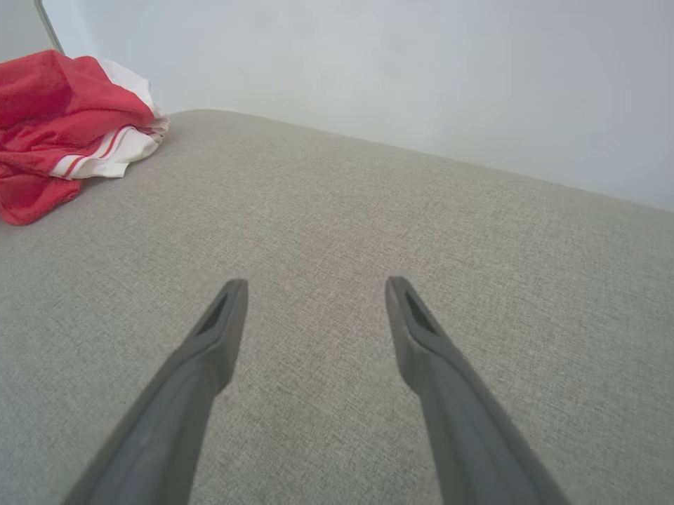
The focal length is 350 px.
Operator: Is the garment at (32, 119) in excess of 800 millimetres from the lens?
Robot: no
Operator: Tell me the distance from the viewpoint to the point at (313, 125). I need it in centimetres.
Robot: Roughly 64.9 centimetres.
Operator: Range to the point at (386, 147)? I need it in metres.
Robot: Looks like 0.397 metres.
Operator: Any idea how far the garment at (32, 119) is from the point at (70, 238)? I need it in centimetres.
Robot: Close to 16.8 centimetres.
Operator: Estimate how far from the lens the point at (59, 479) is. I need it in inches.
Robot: Depth: 6.0 inches.
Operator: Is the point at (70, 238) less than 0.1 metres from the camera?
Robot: no
